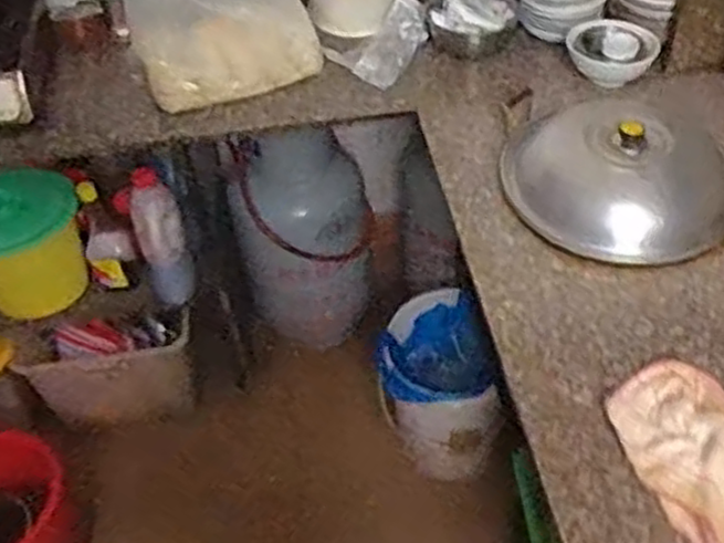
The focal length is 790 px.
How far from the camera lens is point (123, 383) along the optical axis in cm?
181.3

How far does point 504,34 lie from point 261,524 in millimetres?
1204

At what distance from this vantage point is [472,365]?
167.7 centimetres

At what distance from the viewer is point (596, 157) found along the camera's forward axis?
1200 mm

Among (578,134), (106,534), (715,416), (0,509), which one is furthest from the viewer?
(106,534)

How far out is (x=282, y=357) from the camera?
1.870m

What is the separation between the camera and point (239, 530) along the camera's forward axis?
6.088 ft

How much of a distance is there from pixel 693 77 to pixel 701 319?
61.6cm

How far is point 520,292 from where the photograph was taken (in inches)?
44.46

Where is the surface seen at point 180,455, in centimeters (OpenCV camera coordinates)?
(-39.3, 41.5, 186.2)

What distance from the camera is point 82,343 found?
177.8 centimetres

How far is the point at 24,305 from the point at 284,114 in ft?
2.320

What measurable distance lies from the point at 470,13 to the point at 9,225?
3.227ft

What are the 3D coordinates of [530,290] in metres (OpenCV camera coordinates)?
(0.248, 0.028, 1.129)

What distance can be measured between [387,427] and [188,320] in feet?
1.655

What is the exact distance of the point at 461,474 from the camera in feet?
5.626

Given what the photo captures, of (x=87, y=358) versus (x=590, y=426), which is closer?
(x=590, y=426)

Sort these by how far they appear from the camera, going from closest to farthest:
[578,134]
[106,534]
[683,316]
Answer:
[683,316] → [578,134] → [106,534]

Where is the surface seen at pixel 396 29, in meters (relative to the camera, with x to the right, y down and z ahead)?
(0.074, -0.462, 1.533)

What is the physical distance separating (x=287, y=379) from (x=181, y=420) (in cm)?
24.7

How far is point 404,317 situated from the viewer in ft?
5.609

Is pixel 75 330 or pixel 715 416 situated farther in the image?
pixel 75 330

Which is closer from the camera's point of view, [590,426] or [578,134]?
[590,426]
